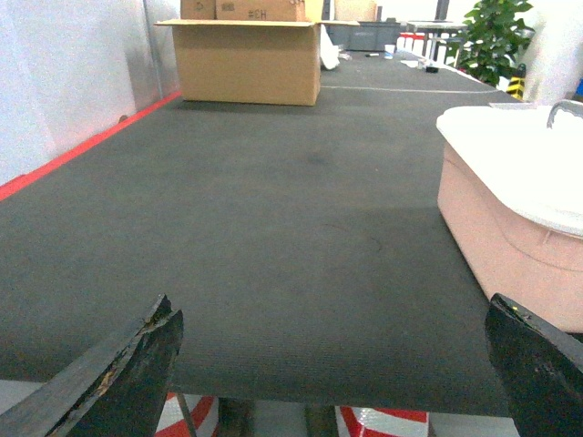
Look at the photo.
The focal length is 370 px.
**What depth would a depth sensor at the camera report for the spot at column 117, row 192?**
~651 millimetres.

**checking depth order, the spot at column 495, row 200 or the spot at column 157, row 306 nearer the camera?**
The spot at column 157, row 306.

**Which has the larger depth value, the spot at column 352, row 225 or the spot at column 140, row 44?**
The spot at column 140, row 44.

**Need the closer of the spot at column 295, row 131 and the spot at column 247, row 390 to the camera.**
The spot at column 247, row 390.

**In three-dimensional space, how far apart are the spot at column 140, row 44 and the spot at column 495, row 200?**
~1190 millimetres.

